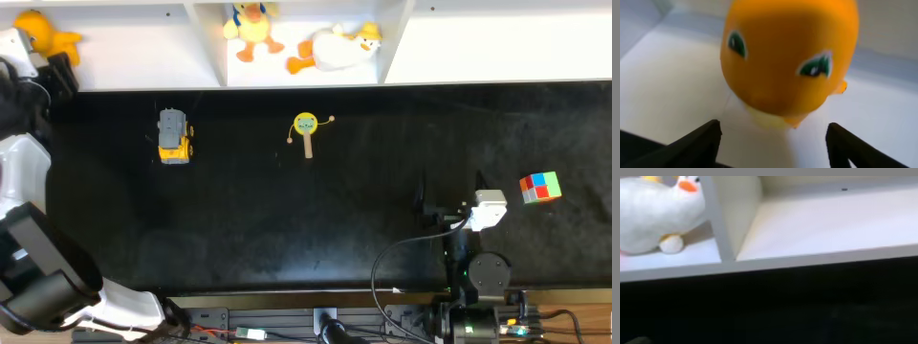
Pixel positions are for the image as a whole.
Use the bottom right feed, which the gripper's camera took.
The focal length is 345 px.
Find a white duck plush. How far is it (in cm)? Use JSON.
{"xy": [644, 212], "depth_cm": 32.4}
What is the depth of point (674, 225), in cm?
33.4
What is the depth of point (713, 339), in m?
0.36
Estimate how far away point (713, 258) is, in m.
0.33
